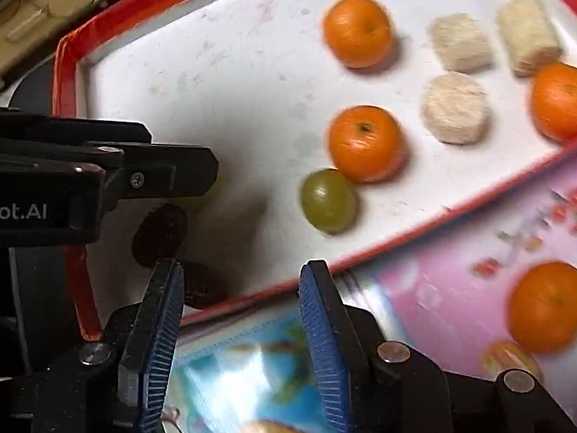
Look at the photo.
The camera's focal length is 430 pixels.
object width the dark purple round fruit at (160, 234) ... 2.2 cm.
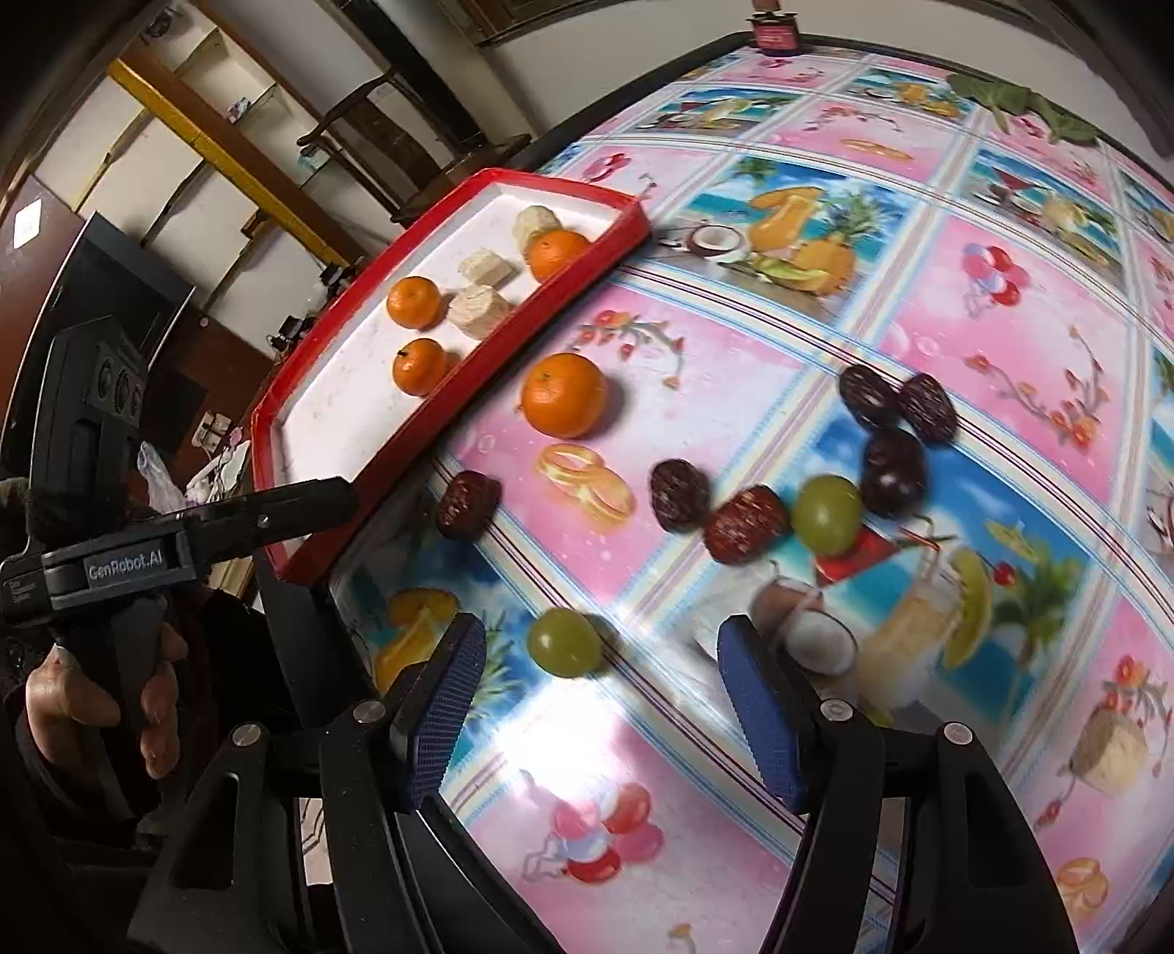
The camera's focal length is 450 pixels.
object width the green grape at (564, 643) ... 2.6 cm.
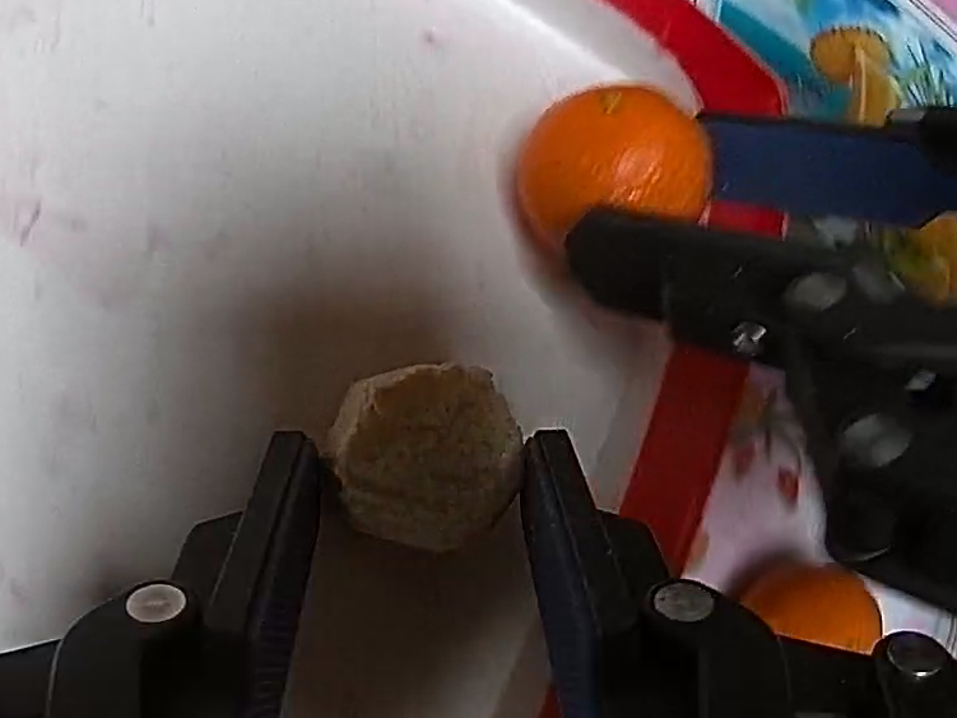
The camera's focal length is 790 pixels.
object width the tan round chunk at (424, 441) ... 2.8 cm.
